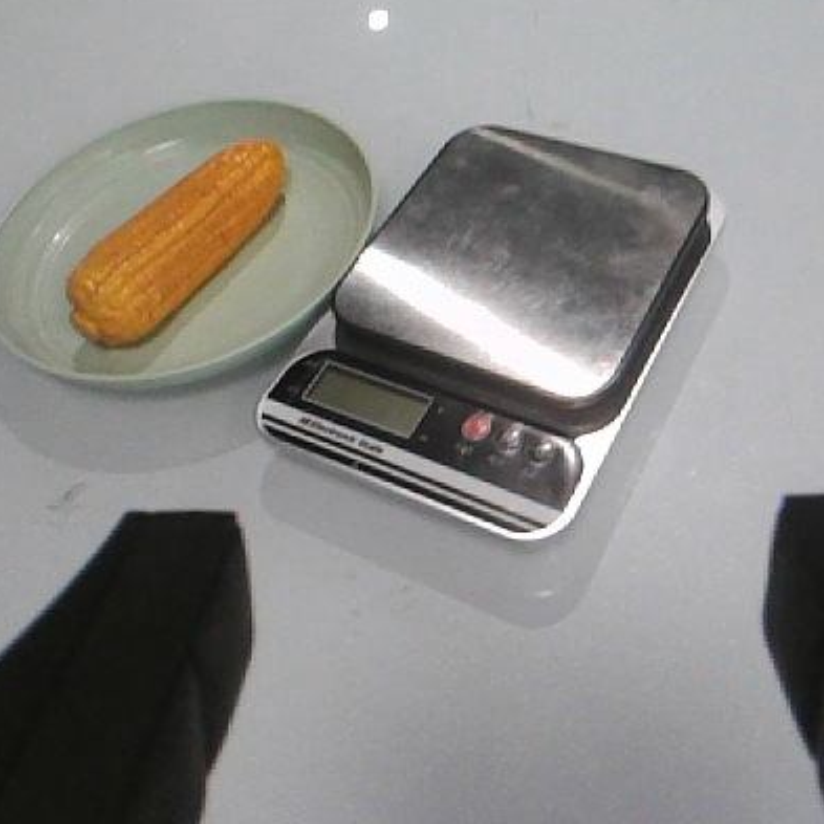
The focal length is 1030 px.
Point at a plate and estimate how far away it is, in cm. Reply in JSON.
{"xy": [265, 298], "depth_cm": 50.2}
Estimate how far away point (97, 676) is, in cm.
8.2
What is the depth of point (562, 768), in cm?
34.8
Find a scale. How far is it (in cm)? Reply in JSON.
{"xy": [470, 374], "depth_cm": 42.1}
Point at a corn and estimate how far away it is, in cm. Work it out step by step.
Location: (162, 256)
Opposite edges: (79, 330), (279, 147)
Span in the image = √((279 − 79)² + (330 − 147)²) = 271 px
True span ≈ 13.4 cm
Depth = focal length × true span ÷ span in the image = 1030 × 13.4 ÷ 271 = 50.9 cm
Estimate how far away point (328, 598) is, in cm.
40.0
